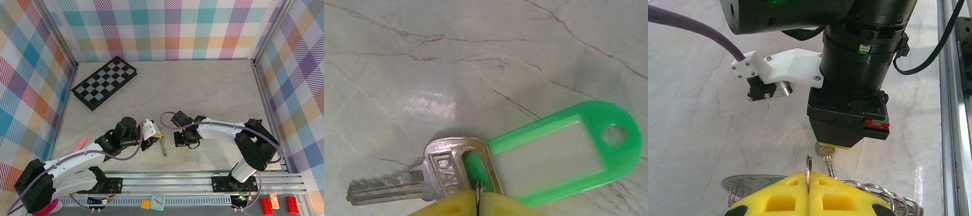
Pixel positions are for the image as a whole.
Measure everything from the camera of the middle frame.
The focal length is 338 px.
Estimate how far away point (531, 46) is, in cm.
8.3
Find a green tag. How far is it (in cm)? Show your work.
Location: (561, 155)
Opposite edges: (499, 178), (637, 127)
Size in pixels = √((637 − 499)² + (178 − 127)²) = 147 px
Physical size ≈ 3.9 cm
Distance from the camera = focal length × physical size ÷ size in pixels = 338 × 3.9 ÷ 147 = 9.0 cm
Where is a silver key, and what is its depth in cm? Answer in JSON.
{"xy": [394, 183], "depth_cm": 10.5}
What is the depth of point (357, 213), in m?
0.11
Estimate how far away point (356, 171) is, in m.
0.11
